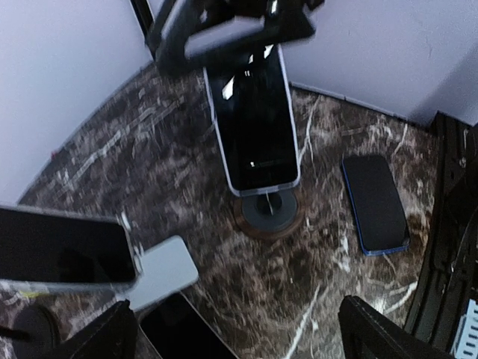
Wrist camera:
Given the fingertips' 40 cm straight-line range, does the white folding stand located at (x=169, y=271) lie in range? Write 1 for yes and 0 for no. 1
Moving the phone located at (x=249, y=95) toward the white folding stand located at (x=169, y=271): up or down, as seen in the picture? Down.
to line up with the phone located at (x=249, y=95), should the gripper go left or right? Right.
